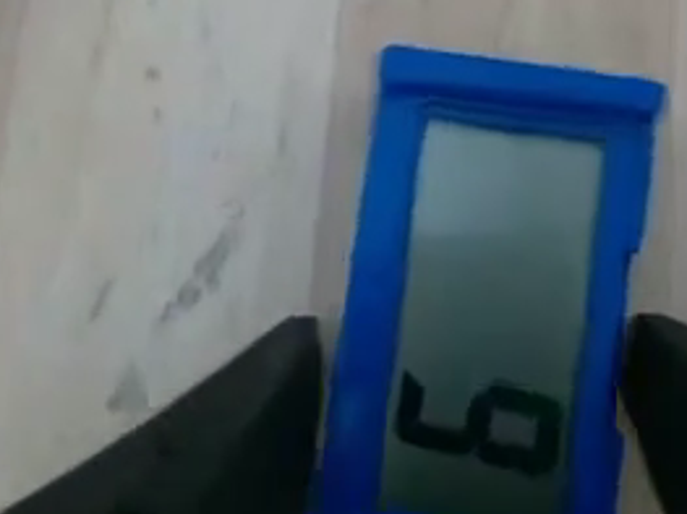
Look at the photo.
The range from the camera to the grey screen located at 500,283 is 3.8 inches.
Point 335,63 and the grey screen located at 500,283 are 1.4 inches apart.
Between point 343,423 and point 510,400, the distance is 0.7 inches.
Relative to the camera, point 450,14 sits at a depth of 4.3 inches.
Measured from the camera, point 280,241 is 4.3 inches away.
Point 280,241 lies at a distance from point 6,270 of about 1.4 inches.
